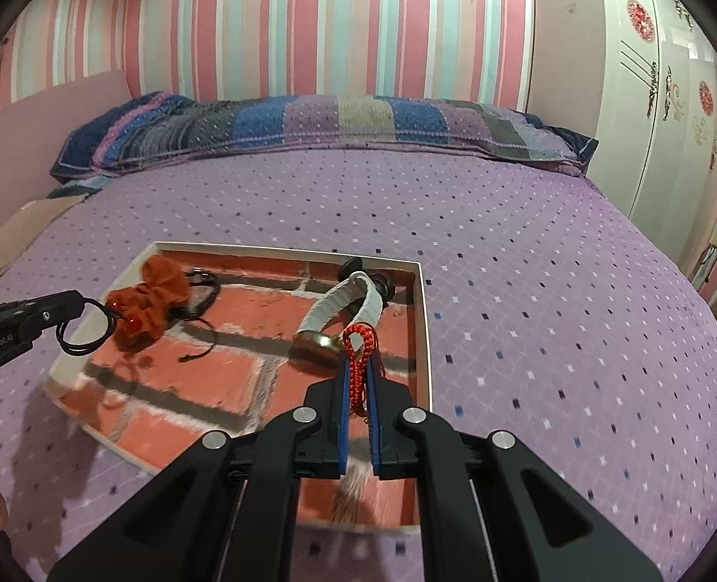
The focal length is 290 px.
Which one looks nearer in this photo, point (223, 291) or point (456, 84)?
point (223, 291)

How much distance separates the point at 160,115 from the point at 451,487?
146.9 centimetres

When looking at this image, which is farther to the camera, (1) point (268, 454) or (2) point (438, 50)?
(2) point (438, 50)

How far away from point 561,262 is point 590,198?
0.555 meters

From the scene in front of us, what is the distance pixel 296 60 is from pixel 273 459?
1.544 metres

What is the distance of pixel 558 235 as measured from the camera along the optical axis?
0.426 metres

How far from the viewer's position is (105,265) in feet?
1.064

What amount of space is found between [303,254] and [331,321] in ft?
0.265

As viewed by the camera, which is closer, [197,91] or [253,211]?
[253,211]

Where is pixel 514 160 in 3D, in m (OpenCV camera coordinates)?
(0.525, -0.437, 0.798)

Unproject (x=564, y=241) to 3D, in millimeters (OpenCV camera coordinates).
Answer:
(364, -85, 410)

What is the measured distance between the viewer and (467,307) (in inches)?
11.33

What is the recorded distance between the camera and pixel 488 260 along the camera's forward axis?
1.163ft

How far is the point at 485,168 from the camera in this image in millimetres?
685

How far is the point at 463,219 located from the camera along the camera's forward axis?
43.3 centimetres

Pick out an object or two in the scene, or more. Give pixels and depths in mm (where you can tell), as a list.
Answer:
- red woven bracelet (356, 346)
- white bangle (349, 299)
- black cord necklace (87, 337)
- orange scrunchie (153, 294): 230 mm
- white-rimmed tray (423, 327): 227 mm

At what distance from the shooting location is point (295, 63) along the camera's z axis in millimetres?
1057

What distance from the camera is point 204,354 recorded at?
8.87 inches
